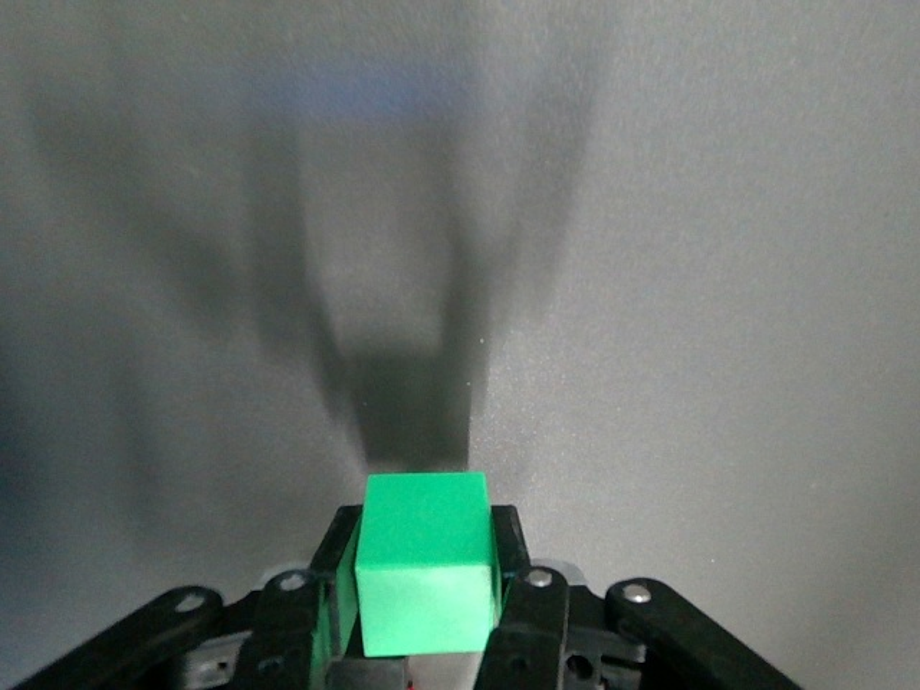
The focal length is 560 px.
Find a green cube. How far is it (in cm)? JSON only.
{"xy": [426, 571], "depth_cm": 13.4}
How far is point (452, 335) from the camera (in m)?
0.168
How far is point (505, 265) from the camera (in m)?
0.158
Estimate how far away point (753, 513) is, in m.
0.207
